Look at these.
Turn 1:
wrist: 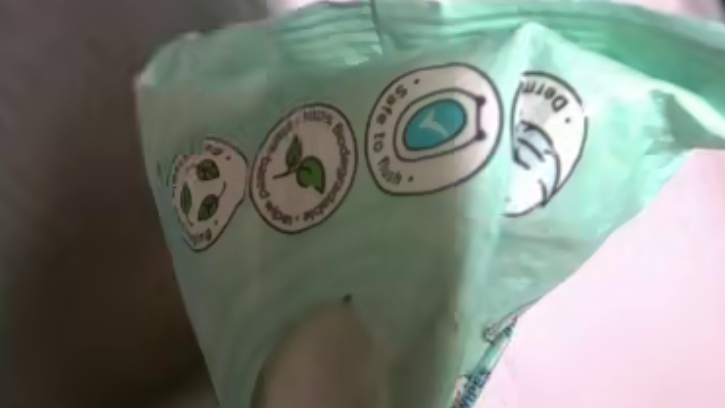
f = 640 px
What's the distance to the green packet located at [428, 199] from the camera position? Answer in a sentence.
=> The green packet located at [428, 199] sits 8.1 centimeters from the camera.
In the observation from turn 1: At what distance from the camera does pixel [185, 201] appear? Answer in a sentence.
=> The estimated depth of pixel [185, 201] from the camera is 9.4 centimeters.
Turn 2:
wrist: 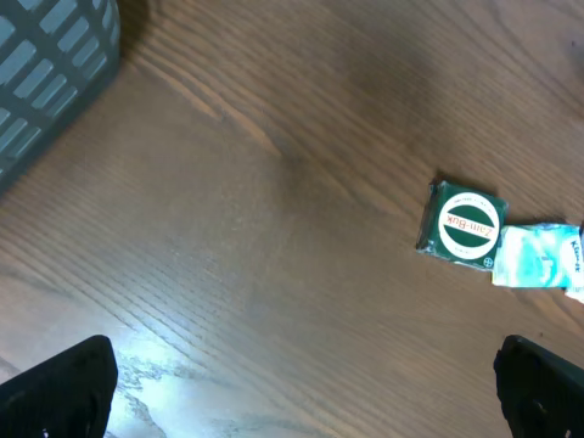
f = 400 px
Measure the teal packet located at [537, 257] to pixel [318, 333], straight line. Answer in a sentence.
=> distance from the teal packet located at [537, 257] to pixel [318, 333] is roughly 19.7 centimeters
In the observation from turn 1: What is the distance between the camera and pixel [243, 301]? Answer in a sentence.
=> Pixel [243, 301] sits 8.9 centimeters from the camera.
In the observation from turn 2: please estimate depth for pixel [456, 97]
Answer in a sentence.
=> Seen from the camera, pixel [456, 97] lies at a depth of 36.4 centimeters.
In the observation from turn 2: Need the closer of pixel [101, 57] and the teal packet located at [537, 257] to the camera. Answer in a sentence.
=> When pixel [101, 57] and the teal packet located at [537, 257] are compared by distance to the camera, the closer is pixel [101, 57].
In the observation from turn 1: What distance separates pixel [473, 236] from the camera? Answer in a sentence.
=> Seen from the camera, pixel [473, 236] lies at a depth of 8.0 centimeters.
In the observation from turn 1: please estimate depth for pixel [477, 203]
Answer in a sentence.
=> Relative to the camera, pixel [477, 203] sits at a depth of 8.1 centimeters.
